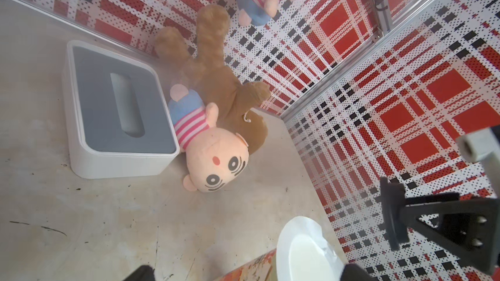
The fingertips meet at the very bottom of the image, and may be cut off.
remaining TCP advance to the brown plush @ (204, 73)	0.339 metres.
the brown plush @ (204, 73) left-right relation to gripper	Left.
